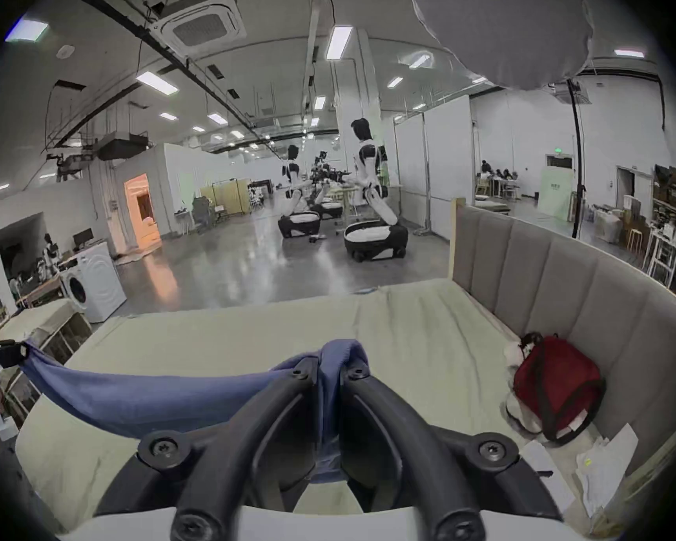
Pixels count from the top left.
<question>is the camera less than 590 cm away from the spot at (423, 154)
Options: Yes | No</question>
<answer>Yes</answer>
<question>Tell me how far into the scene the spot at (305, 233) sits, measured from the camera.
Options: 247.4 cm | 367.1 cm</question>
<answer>367.1 cm</answer>
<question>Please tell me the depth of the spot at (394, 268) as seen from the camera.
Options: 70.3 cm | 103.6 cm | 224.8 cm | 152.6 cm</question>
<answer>224.8 cm</answer>
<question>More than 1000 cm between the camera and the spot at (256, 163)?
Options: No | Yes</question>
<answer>No</answer>
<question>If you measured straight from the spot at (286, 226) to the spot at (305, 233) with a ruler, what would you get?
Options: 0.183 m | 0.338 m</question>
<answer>0.338 m</answer>
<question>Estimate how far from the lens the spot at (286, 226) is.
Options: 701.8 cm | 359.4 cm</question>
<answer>359.4 cm</answer>
